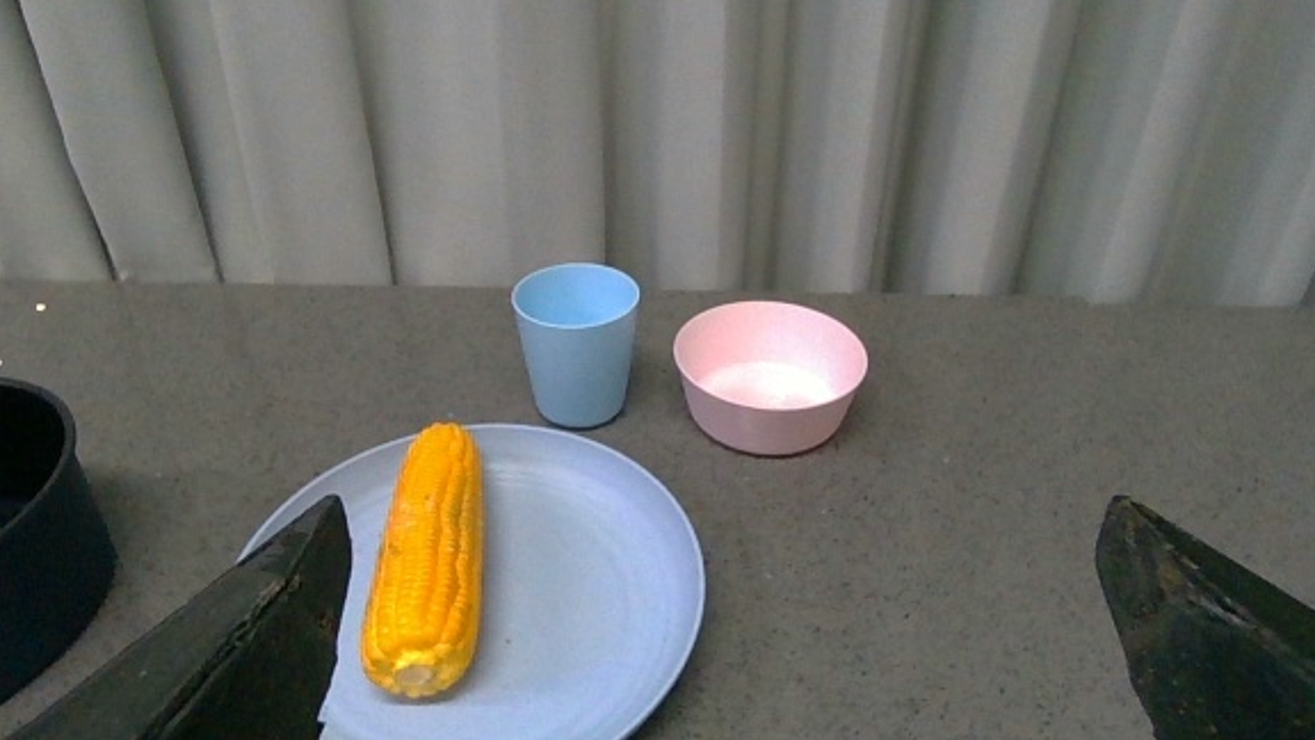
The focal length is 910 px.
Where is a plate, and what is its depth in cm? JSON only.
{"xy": [592, 565], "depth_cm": 46.2}
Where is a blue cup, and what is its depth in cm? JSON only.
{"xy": [576, 304], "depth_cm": 58.7}
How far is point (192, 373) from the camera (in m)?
0.62
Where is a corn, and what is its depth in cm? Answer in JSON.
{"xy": [425, 606], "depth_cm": 38.3}
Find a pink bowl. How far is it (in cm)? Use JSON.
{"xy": [775, 371], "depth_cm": 61.4}
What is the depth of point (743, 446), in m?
0.54
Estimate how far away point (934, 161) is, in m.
0.70
